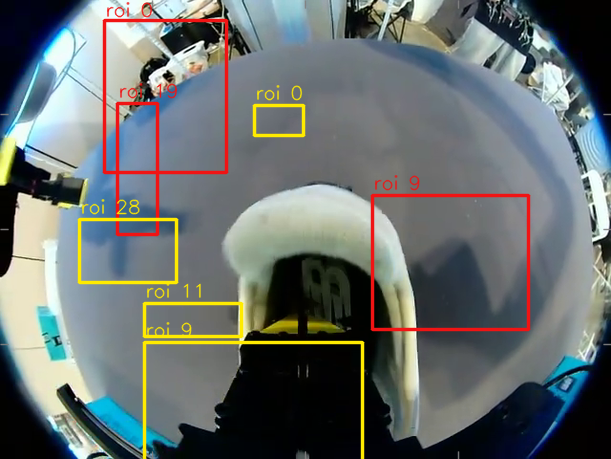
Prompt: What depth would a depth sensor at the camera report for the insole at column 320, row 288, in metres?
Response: 0.109

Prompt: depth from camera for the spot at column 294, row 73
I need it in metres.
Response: 0.189

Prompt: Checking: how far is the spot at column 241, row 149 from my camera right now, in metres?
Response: 0.181

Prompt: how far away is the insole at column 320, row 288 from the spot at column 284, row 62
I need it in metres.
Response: 0.273

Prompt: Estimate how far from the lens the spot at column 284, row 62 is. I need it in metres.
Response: 0.195

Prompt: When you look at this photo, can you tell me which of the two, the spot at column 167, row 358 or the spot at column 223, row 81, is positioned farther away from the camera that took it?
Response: spot at column 223, row 81

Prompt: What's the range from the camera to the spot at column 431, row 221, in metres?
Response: 0.148

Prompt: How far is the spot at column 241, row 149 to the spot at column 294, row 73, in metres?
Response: 0.124

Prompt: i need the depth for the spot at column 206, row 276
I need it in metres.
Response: 0.169

